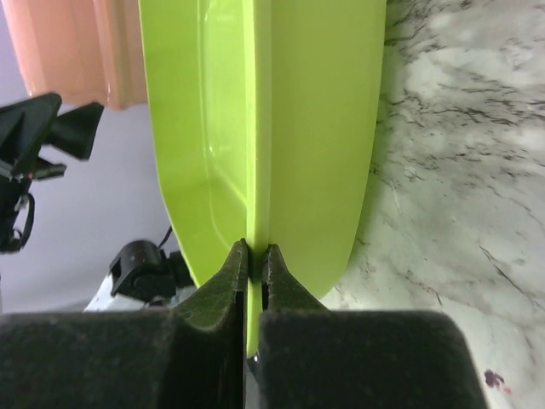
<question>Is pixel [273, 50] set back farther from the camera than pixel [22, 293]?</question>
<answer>no</answer>
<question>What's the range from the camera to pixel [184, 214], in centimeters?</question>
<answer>38.7 centimetres</answer>
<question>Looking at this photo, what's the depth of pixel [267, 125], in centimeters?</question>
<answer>12.1 centimetres</answer>
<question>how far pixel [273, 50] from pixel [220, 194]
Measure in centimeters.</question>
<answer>30.2 centimetres</answer>
